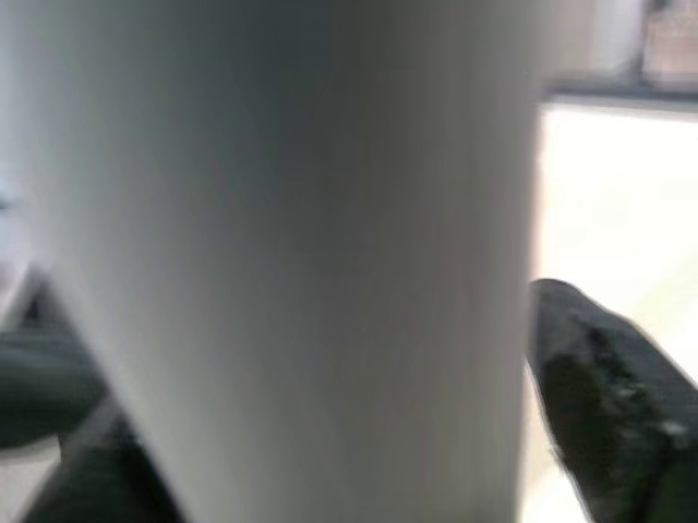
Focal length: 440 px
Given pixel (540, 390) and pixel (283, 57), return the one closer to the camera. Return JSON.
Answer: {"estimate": "pixel (283, 57)"}
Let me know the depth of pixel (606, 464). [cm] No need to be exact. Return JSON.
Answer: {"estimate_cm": 6}
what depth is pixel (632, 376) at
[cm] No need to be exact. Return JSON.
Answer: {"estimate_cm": 6}
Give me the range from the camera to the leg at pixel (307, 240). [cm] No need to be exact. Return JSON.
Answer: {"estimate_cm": 5}
